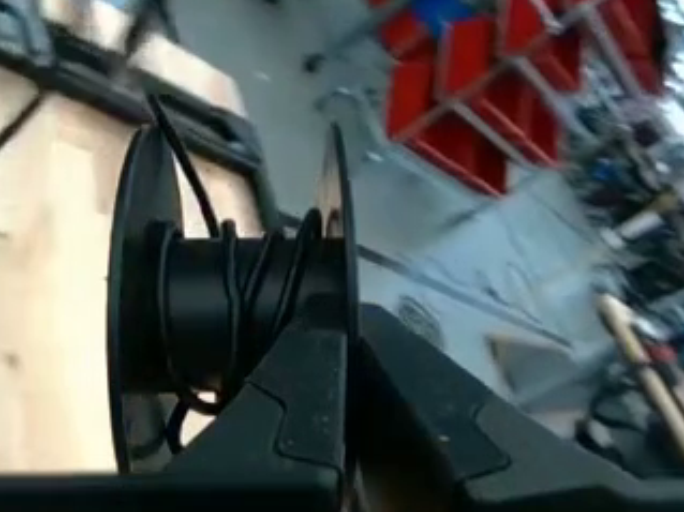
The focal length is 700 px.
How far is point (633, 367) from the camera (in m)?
2.195
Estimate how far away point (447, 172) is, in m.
3.510
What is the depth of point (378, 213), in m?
3.316
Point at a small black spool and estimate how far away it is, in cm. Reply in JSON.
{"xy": [204, 292], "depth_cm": 12.3}
